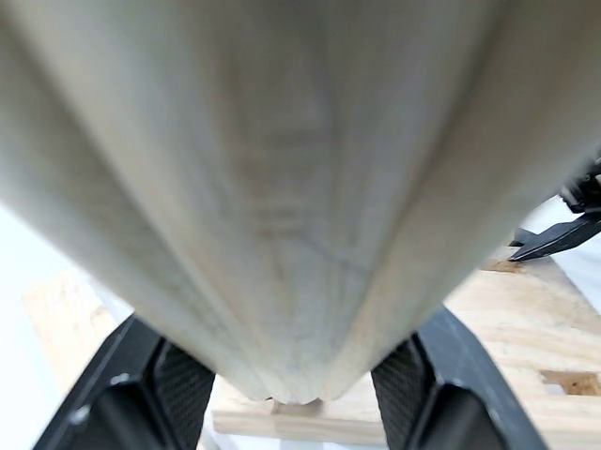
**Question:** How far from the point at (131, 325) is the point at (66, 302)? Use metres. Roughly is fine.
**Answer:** They're about 0.15 m apart.

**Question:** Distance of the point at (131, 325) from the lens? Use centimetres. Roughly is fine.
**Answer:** Roughly 6 cm.

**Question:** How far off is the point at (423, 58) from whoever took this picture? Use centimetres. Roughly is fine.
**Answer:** About 3 cm from the camera.

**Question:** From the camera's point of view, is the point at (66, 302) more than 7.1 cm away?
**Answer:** Yes

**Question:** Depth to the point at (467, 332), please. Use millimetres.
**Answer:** I'd estimate 62 mm.

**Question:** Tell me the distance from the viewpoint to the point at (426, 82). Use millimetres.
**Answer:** Depth: 33 mm.

